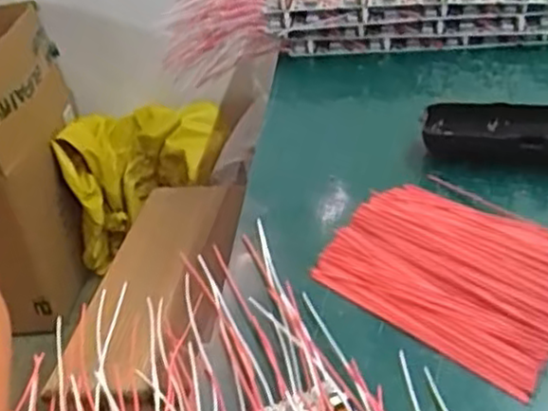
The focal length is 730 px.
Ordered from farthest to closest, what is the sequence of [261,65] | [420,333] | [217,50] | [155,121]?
[155,121], [261,65], [217,50], [420,333]

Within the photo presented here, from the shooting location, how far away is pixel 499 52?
0.68m

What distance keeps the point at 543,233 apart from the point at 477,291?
62 millimetres

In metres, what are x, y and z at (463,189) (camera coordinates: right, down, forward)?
(0.129, -0.011, 0.494)

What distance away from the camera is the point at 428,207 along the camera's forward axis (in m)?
0.46

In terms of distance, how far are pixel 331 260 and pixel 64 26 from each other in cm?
123.4

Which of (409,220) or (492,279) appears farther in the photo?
(409,220)

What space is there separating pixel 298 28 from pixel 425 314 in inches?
15.94

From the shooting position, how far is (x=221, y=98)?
4.863 ft

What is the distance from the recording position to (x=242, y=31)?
747mm

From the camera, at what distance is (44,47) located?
1.55 metres

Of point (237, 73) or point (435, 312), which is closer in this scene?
point (435, 312)

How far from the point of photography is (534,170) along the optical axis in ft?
1.66

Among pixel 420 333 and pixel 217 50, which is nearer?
pixel 420 333

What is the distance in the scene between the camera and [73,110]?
5.229 ft

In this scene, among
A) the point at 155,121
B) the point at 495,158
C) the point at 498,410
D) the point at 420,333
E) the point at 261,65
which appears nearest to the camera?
the point at 498,410

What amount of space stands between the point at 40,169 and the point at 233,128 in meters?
0.39

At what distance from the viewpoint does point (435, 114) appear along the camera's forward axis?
1.801ft

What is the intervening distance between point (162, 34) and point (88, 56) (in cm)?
21.9

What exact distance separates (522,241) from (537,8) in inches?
13.00

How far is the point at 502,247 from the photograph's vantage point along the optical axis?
413 millimetres

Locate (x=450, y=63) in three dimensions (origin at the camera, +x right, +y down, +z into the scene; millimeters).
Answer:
(163, -131, 673)

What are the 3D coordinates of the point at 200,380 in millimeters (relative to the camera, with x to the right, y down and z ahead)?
(-37, 88, 366)
